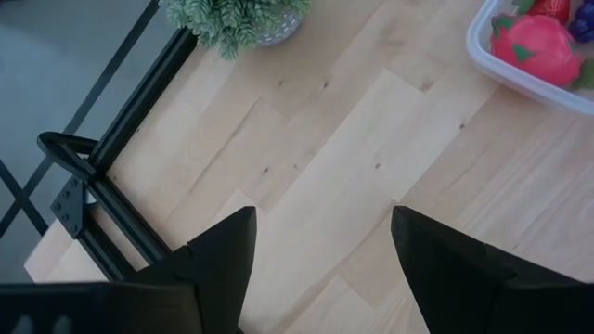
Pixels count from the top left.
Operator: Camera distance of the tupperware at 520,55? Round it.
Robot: 23 centimetres
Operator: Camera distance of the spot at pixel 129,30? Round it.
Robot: 152 centimetres
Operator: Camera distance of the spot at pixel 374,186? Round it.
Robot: 29 centimetres
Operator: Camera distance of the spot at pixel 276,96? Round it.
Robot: 33 centimetres
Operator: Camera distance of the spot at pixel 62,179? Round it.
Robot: 156 centimetres
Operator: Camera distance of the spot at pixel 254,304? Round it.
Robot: 32 centimetres
